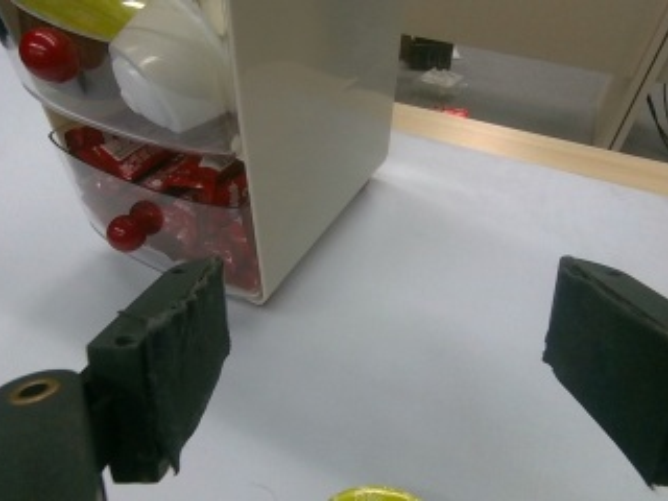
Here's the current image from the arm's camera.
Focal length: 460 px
The actual distance between the point at (291, 376) and the point at (186, 161) is close to 11.5 cm.
From the lens, the point at (460, 433) is about 20.4 cm away.
From where the picture was taken, the point at (291, 376) is about 22.4 cm away.
As the crow flies, the point at (253, 289) to the point at (506, 155) is 28.9 cm.
The distance from the camera to the point at (186, 161) is 21.5 cm.
The estimated distance from the point at (391, 251) to the point at (535, 109) is 196.8 cm.
Given the point at (391, 251) and the point at (535, 109), the farther one from the lens is the point at (535, 109).
